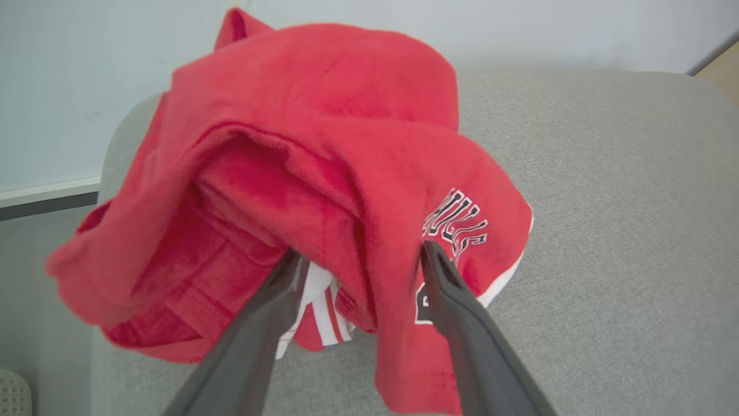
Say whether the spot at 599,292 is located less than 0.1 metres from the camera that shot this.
No.

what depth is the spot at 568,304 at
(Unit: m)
Roughly 0.179 metres from the viewpoint.

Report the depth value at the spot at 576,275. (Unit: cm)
Maybe 18.9 centimetres.

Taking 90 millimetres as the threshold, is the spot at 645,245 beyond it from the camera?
Yes.

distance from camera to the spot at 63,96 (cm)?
Roughly 33.9 centimetres from the viewpoint.

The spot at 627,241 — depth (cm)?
Somewhere near 20.8 centimetres.

